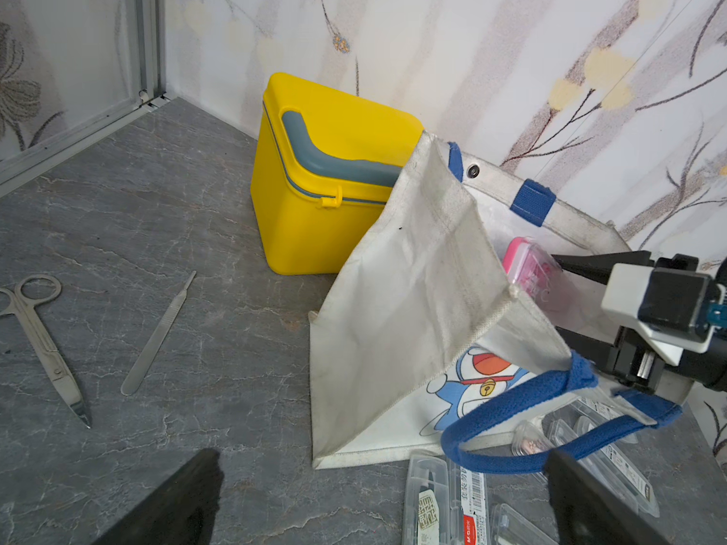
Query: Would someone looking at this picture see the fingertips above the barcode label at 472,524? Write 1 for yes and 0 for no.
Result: 1.
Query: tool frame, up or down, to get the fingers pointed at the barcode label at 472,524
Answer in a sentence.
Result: Shift down.
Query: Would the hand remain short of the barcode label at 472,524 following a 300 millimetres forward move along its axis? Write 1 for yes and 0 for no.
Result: 0
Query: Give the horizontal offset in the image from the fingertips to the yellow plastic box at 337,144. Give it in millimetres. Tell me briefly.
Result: About 42 millimetres left, I think.
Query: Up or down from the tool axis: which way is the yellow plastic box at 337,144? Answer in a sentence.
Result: You'd move up.
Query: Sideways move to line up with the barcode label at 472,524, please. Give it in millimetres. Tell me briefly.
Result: 85 millimetres right.
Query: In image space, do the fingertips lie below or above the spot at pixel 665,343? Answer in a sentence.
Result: The fingertips appear below the spot at pixel 665,343 in the photo.
